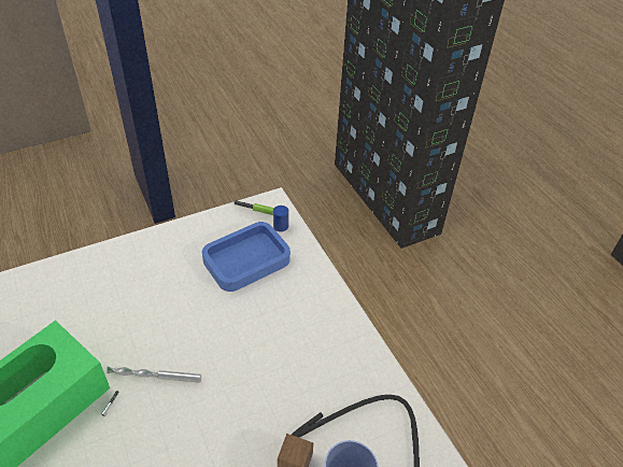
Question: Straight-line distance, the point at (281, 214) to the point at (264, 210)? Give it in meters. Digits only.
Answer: 0.047

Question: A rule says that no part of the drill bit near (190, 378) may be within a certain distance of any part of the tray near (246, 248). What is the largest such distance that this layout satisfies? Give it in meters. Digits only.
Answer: 0.123

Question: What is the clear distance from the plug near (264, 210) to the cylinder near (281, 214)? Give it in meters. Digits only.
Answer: 0.008

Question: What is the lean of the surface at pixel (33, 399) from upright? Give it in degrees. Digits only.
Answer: 90

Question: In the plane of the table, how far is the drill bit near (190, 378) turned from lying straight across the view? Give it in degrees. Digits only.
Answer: 4

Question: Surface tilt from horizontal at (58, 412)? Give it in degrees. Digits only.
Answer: 90

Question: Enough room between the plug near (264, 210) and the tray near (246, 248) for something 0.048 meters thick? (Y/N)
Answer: N

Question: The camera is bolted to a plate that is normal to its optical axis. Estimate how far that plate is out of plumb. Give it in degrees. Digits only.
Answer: 46

